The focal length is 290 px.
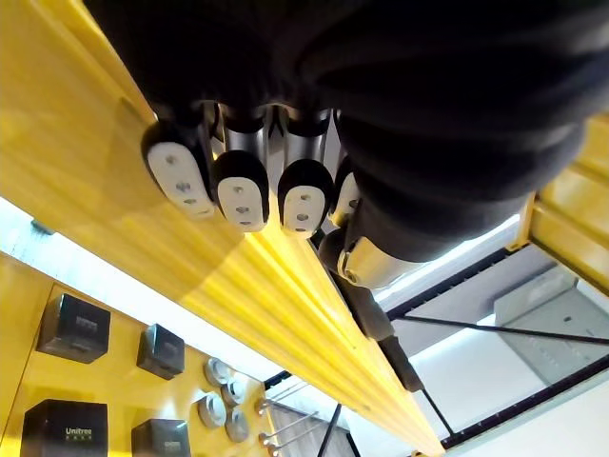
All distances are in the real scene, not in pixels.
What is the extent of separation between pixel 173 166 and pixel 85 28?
4.1 cm

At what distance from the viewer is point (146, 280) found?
0.403 ft

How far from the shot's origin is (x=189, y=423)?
61.2 centimetres

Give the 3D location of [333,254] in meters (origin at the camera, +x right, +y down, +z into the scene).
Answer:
(0.010, 0.007, 0.120)

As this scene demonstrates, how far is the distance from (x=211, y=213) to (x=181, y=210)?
11 mm

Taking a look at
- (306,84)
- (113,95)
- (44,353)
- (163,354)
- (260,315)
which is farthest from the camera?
(163,354)

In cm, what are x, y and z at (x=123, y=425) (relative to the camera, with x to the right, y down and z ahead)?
(-31.8, 31.9, 48.8)

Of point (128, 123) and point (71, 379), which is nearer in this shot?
point (128, 123)

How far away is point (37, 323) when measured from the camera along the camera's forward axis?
46.3 centimetres

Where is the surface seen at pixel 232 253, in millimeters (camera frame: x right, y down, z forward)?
(-35, 7, 129)

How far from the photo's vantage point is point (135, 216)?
0.350ft

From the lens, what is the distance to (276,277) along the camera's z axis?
145 mm

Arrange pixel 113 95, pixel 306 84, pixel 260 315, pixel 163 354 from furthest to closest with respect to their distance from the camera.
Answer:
pixel 163 354 > pixel 260 315 > pixel 113 95 > pixel 306 84

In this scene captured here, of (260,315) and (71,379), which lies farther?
(71,379)

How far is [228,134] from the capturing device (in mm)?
100

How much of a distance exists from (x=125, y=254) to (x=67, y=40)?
7.1cm

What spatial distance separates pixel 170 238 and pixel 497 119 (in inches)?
4.46

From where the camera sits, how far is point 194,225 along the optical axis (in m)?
0.117

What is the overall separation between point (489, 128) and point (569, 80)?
0.039 ft

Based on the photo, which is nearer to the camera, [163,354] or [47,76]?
[47,76]

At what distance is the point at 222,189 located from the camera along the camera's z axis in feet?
0.319

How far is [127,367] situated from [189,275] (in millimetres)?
576

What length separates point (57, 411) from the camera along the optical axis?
401mm
